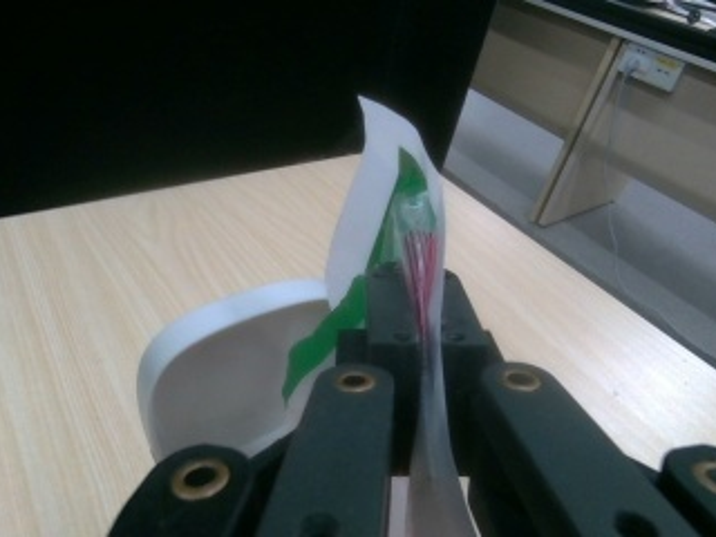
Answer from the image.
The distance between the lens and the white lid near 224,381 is 15 centimeters.
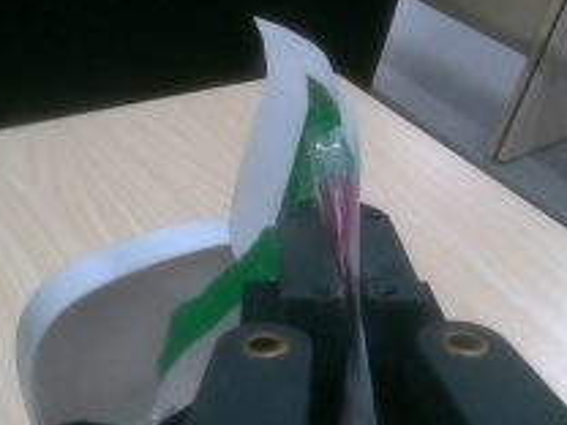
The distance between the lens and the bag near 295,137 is 12 centimeters.
